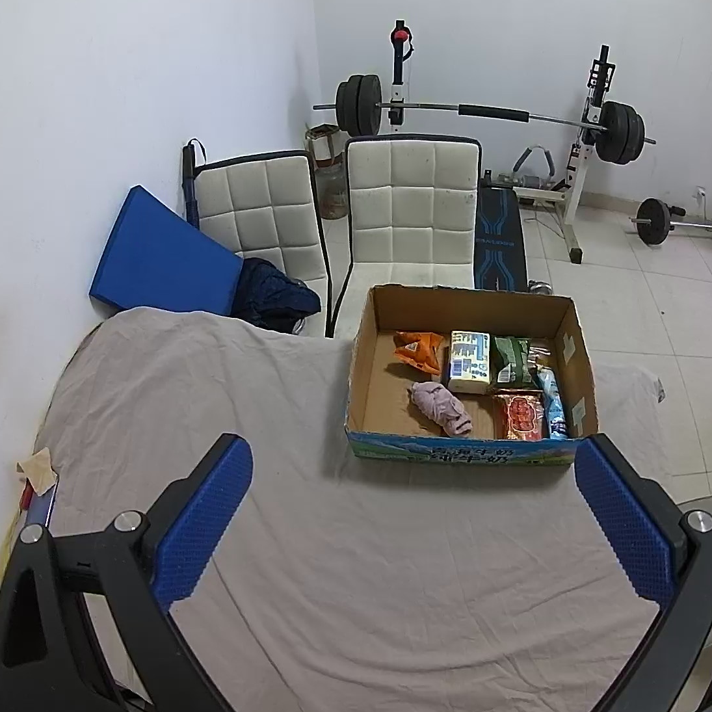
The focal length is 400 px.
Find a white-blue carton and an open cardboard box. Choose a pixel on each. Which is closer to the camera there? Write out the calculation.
White-blue carton: pixel (469, 362), depth ≈ 60.8 cm
Open cardboard box: pixel (467, 454), depth ≈ 50.3 cm
Comparison: 50.3 < 60.8
Answer: open cardboard box
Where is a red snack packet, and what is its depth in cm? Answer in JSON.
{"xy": [517, 415], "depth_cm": 55.8}
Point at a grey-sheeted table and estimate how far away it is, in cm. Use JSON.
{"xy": [343, 560], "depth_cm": 45.0}
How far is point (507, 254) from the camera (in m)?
1.724
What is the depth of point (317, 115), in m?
1.957
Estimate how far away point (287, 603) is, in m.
0.402
